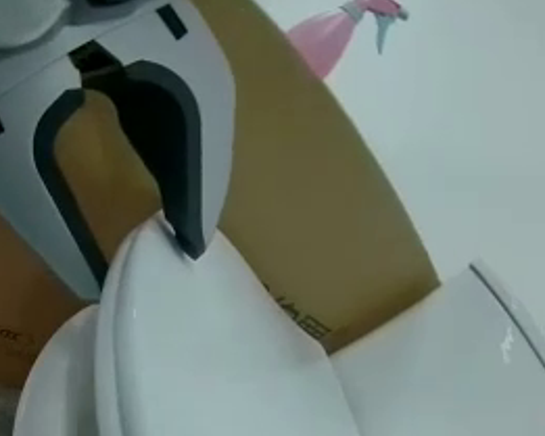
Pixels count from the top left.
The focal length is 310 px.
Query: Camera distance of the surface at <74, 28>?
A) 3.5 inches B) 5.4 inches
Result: A)
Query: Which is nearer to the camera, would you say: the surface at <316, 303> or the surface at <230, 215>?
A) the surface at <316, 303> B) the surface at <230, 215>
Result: B)
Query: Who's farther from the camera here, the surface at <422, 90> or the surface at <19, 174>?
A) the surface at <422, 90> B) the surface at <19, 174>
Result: A)
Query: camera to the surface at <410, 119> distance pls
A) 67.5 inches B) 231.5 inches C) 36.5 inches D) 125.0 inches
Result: C)
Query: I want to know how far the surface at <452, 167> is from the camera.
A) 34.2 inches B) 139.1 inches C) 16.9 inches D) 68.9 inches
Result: A)
